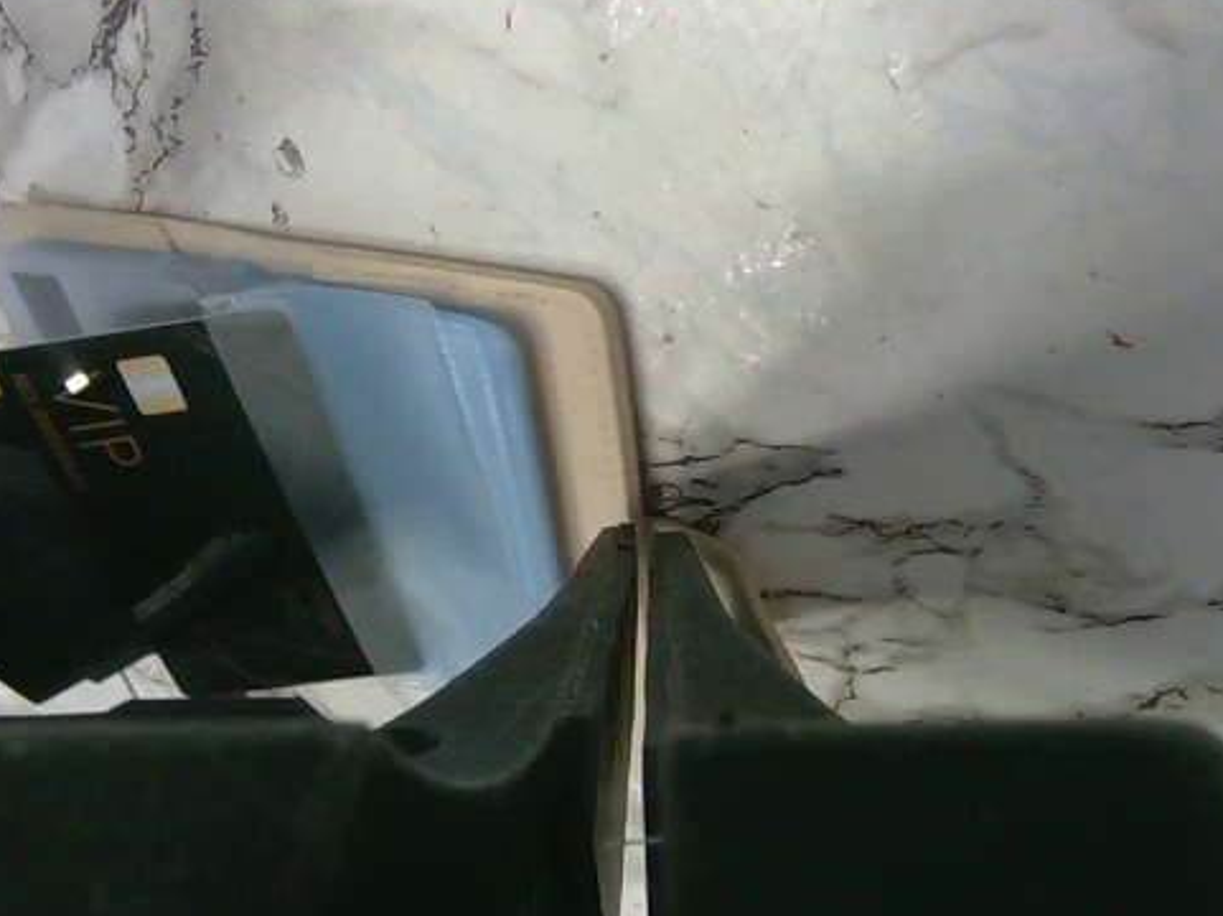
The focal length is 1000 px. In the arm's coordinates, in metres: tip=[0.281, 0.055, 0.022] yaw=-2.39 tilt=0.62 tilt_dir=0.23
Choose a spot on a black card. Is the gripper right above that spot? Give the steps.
Black card: at (171, 466)
Spot straight below the gripper: (656, 543)
Error right in the image ≈ -0.095 m
Error up in the image ≈ -0.008 m (as if seen from straight overhead; perspective puts the point's pixel above the landing spot)
Image right, in the arm's axes = (cos(yaw), sin(yaw)) = (cos(-2.39), sin(-2.39)) = (-0.731, -0.683)
Image up, in the arm's axes = (-sin(yaw), cos(yaw)) = (0.683, -0.731)
Move = error right * image right + error up * image up = -0.095 * (-0.731, -0.683) + (-0.008) * (0.683, -0.731) = (0.064, 0.071) m
Target = tip + move = (0.281, 0.055) + (0.064, 0.071) = (0.345, 0.126) m
Distance to move = sqrt(0.064^2 + 0.071^2) = 0.096 m
Lined up (within 0.02 m)? 0.096 >= 0.02, so no
